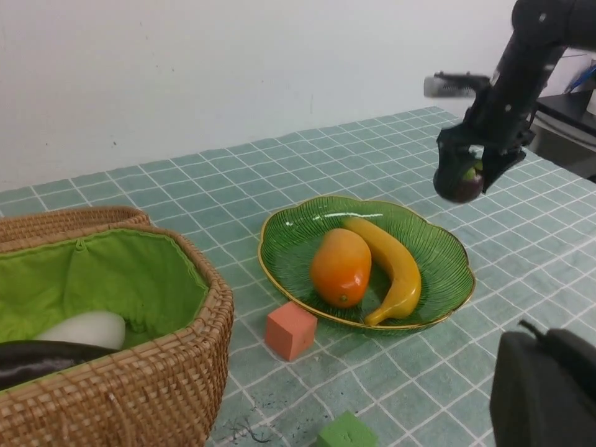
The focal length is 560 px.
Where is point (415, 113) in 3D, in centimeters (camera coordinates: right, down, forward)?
(25.1, -23.5, 119.7)

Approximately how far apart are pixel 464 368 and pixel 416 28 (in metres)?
0.694

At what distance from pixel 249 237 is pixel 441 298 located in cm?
25.7

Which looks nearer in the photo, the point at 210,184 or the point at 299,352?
the point at 299,352

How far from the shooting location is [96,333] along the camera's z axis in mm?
474

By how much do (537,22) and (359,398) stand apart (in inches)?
15.41

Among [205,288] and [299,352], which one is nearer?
[205,288]

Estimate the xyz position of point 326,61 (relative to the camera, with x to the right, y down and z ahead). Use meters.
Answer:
(0.048, -0.275, 0.957)

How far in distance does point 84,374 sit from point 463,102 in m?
1.079

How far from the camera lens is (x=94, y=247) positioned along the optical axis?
0.482m

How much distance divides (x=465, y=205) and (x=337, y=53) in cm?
33.7

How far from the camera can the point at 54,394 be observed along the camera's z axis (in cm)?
34.5

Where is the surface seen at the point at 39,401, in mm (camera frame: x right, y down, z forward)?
(-153, 106, 339)

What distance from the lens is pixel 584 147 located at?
1.266 m

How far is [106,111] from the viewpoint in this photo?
30.28 inches

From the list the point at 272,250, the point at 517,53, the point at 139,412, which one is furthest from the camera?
the point at 272,250

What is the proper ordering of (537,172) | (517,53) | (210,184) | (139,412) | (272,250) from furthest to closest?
(537,172) > (210,184) > (272,250) > (517,53) > (139,412)

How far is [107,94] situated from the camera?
75.7cm

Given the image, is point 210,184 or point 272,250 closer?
point 272,250

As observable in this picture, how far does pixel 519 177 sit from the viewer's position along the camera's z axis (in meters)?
0.998

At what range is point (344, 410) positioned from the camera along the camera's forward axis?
515 mm

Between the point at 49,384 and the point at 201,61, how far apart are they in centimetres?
57.1

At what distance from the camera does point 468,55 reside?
46.66 inches
